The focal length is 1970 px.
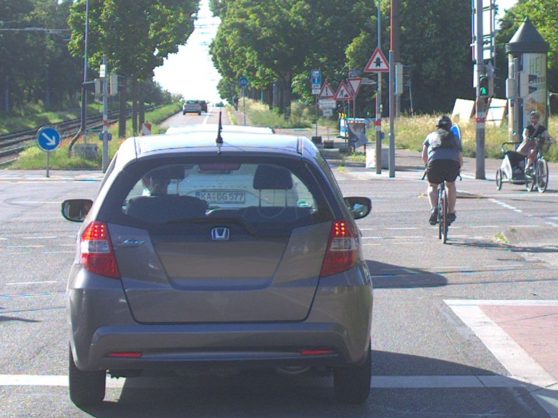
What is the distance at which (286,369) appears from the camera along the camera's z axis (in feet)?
33.3

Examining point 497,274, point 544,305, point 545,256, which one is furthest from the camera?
point 545,256

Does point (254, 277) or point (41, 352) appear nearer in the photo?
point (254, 277)

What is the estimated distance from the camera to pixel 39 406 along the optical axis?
11045 mm

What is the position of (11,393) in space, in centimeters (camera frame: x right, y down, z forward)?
(-157, 108, 1168)

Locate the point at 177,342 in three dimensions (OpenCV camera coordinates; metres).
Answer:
(-0.52, 0.68, 10.05)

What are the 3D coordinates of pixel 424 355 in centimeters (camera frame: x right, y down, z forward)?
(100, 100, 1357)

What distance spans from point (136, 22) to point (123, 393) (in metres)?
65.1

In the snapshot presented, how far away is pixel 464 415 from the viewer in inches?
433

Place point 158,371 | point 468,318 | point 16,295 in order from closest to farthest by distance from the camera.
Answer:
1. point 158,371
2. point 468,318
3. point 16,295

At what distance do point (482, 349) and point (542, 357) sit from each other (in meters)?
0.53

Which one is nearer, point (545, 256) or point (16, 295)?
point (16, 295)

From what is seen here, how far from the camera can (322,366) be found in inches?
399

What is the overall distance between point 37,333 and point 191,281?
5.28 meters

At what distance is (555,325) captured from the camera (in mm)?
15720

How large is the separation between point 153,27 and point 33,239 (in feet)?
163

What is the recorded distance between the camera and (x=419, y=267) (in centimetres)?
2209

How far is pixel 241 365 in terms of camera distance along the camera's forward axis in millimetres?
10174

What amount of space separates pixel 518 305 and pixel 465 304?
0.47 meters

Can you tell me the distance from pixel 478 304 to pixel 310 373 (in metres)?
7.49

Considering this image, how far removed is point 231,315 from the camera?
10107 mm

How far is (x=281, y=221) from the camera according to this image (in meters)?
11.6

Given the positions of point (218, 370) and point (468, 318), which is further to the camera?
point (468, 318)
